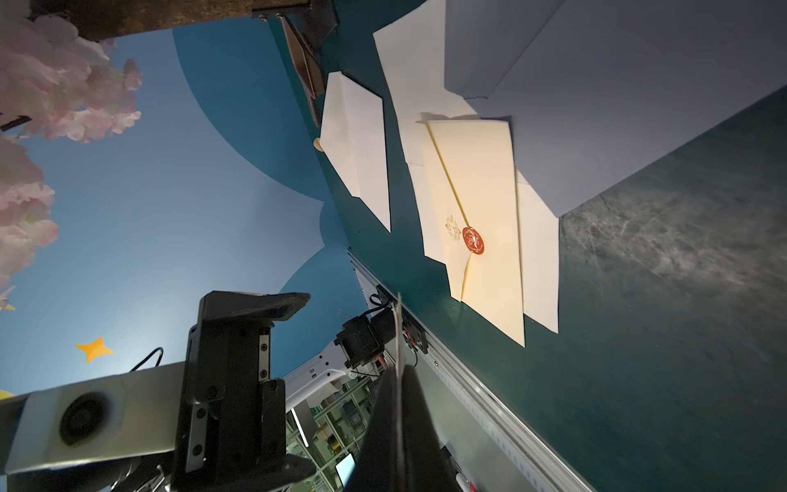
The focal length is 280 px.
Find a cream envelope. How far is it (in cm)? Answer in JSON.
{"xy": [465, 149], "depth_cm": 23.7}
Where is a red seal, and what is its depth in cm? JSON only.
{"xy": [474, 243], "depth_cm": 28.2}
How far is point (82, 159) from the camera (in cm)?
54.6
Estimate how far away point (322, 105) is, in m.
0.506
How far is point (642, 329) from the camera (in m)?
0.174
